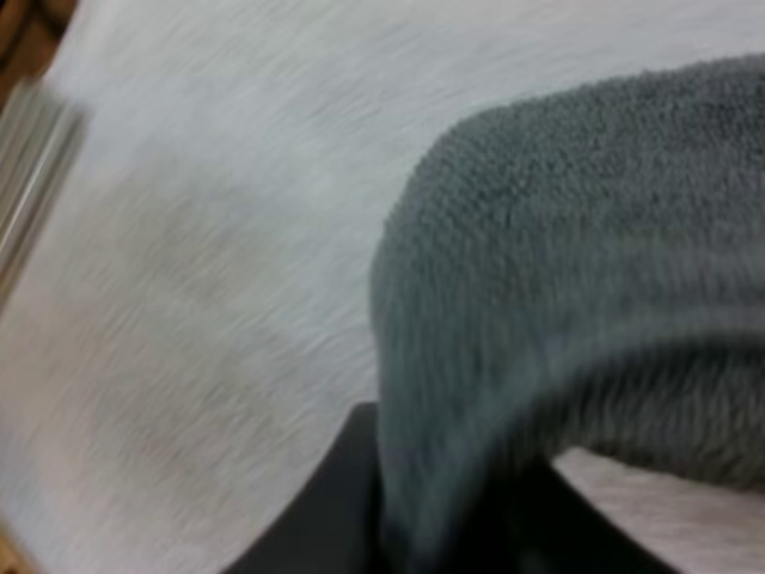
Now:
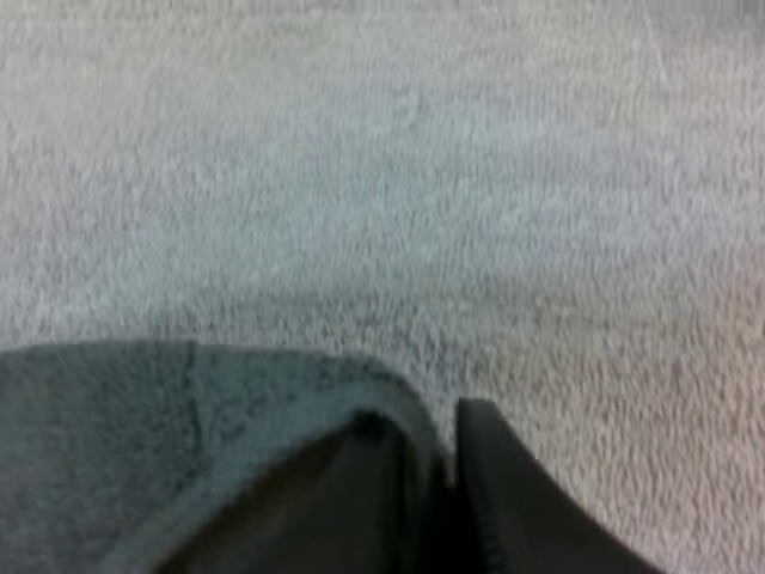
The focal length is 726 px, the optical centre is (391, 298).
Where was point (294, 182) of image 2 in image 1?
out of view
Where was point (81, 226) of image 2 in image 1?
out of view
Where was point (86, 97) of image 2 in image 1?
out of view
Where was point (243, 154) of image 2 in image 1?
out of view
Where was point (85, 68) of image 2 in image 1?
out of view
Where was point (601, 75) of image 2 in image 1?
out of view
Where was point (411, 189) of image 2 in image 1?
out of view
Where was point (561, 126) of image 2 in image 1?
out of view
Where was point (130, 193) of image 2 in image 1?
out of view
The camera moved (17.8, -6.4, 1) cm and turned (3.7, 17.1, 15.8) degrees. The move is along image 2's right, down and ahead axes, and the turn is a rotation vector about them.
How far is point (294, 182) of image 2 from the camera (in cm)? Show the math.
Same point in image 1: out of view, so can't triangulate
Depth: about 24.0 cm
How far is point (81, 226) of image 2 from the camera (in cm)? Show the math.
Same point in image 1: out of view, so can't triangulate
Depth: about 26.3 cm
